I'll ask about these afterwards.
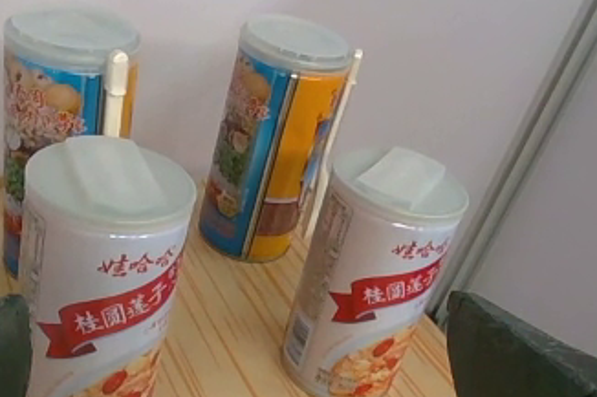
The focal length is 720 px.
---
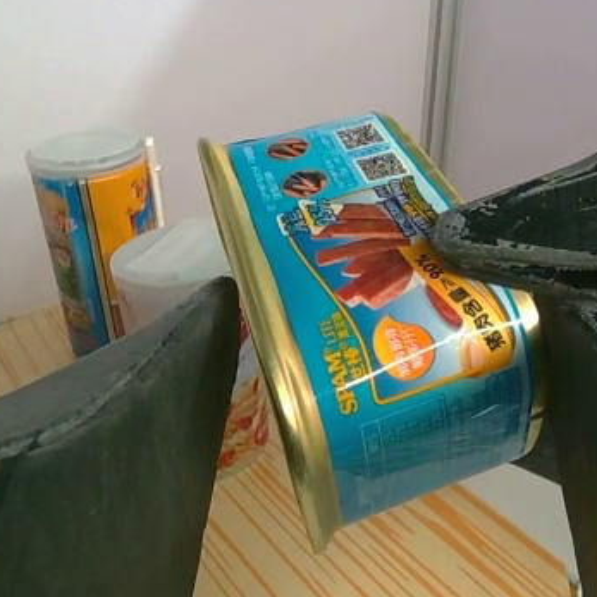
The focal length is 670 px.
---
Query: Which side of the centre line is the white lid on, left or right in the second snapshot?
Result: left
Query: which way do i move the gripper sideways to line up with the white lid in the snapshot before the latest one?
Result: left
